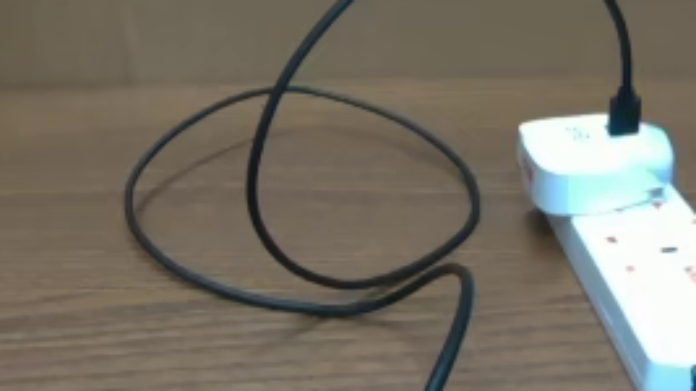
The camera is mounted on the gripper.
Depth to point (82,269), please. Roughly 432mm from the viewpoint.
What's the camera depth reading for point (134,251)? Maybe 444mm.
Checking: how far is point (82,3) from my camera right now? Looks like 603mm.
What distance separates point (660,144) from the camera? 415mm, roughly.
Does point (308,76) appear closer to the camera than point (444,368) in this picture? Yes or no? no
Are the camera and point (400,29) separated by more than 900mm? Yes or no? no
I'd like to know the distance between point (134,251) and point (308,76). About 232mm apart.
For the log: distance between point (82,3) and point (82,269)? Just about 254mm.
